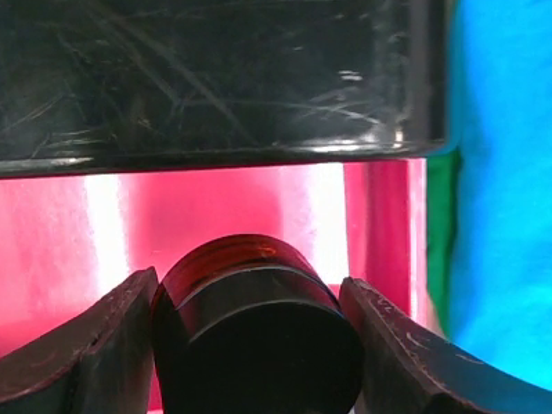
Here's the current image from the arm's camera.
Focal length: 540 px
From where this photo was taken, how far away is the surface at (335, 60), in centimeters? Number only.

13.7

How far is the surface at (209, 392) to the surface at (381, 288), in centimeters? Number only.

10.2

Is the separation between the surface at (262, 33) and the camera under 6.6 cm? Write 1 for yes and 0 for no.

0

